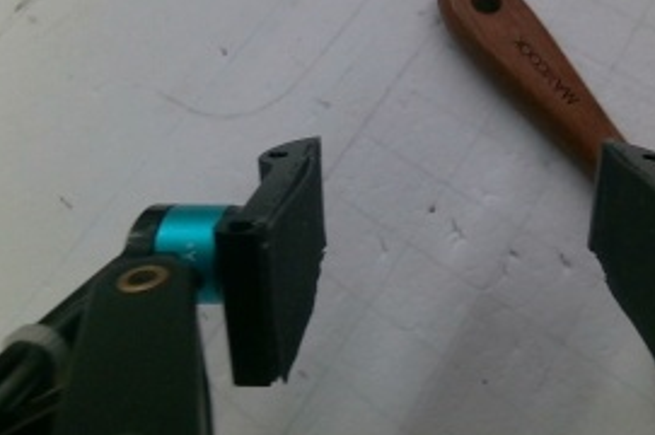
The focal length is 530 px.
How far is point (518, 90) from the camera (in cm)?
14.7
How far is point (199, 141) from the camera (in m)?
0.157
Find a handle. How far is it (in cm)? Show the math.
Position in the image: (496, 25)
Edges: (508, 85), (553, 41)
Apparent size = √((553 - 508)² + (85 - 41)²) = 63 px
Physical size ≈ 1.9 cm
Depth = focal length × physical size / apparent size = 530 × 1.9 / 63 = 16.0 cm
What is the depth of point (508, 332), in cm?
13.4
